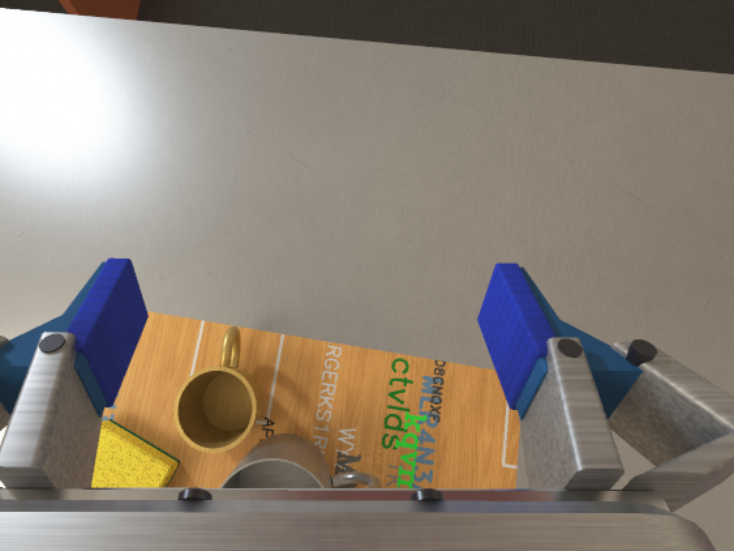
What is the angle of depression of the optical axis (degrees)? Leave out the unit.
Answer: 79
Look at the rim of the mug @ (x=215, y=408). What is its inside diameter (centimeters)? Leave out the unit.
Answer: 6.4
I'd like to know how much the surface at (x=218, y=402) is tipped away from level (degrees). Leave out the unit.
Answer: 0
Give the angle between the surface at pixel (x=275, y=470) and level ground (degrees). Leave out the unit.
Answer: 0
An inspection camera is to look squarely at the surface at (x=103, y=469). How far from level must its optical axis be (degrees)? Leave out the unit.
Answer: 90
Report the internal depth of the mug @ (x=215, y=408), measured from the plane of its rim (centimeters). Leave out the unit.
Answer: 7.3
